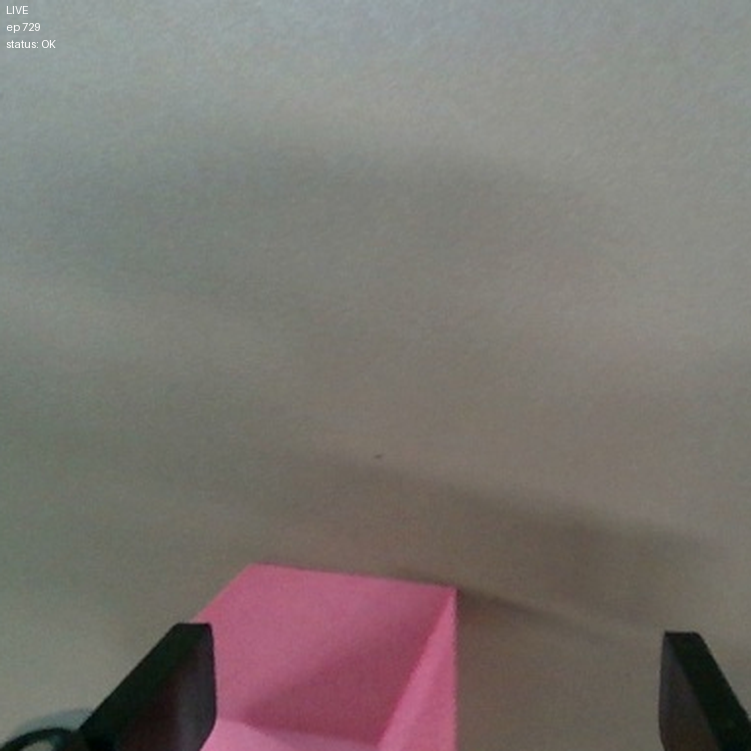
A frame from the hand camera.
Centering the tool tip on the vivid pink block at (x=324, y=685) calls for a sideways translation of 2.4 centimetres to the left.
